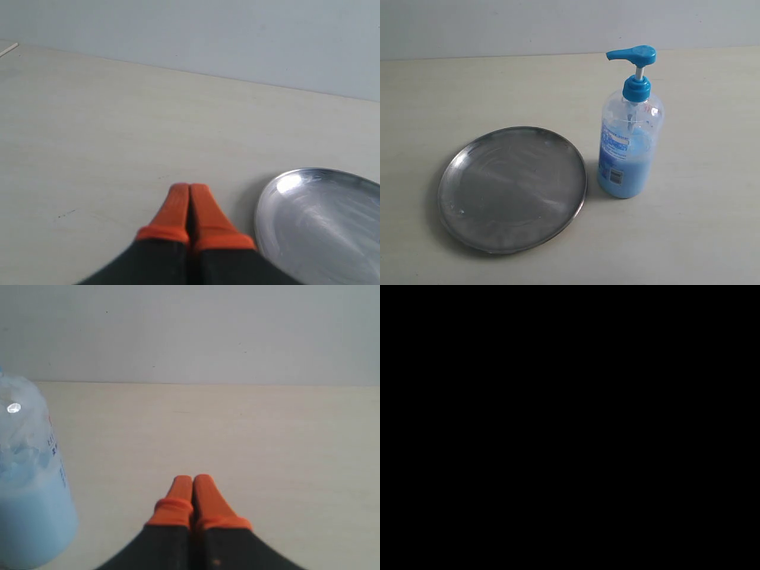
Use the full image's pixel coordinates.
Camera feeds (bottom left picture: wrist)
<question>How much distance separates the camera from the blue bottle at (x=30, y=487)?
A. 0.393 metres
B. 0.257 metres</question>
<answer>B. 0.257 metres</answer>
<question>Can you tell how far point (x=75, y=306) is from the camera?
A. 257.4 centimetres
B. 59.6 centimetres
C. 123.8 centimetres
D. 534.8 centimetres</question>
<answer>B. 59.6 centimetres</answer>
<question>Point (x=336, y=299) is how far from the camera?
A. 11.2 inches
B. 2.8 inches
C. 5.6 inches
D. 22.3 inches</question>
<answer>D. 22.3 inches</answer>
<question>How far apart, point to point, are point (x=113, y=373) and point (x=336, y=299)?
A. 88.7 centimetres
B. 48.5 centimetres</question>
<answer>B. 48.5 centimetres</answer>
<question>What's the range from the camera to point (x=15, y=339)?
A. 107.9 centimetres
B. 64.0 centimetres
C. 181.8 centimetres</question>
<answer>B. 64.0 centimetres</answer>
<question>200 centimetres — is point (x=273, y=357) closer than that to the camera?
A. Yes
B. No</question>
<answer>A. Yes</answer>
